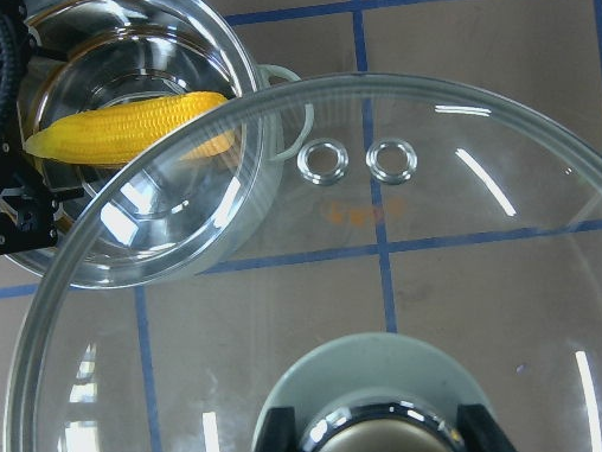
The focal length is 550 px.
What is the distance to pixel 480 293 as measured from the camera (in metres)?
0.504

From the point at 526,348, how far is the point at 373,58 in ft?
1.018

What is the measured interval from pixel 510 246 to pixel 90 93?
0.405 metres

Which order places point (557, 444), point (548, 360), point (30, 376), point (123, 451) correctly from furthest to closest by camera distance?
point (548, 360), point (557, 444), point (123, 451), point (30, 376)

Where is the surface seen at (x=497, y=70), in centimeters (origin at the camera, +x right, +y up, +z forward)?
(19.1, 15.1, 52.2)

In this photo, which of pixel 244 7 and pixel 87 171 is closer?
pixel 87 171

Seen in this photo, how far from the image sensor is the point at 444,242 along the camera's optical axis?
516 mm

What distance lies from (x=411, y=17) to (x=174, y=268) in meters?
0.342

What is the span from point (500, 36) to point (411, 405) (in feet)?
1.575

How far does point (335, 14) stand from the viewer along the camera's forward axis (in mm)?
532

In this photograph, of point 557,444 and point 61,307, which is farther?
point 557,444

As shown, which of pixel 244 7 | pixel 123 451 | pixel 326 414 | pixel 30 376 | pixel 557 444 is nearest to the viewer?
pixel 326 414

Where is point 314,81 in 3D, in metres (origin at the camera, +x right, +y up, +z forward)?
(0.005, 0.054, 0.206)

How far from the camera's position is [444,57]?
525mm

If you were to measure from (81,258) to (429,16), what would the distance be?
43.4 cm

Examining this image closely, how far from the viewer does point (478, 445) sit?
0.435 ft

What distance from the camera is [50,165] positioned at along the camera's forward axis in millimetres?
480

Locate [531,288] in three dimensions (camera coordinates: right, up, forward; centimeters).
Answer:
(21.4, -5.8, 49.5)

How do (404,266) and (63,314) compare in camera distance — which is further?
(404,266)

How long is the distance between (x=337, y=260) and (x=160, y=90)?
0.223m

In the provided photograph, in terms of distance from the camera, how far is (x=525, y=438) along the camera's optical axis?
48.1cm

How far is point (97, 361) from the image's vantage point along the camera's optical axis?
0.220m

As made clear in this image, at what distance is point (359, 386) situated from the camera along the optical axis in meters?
0.148
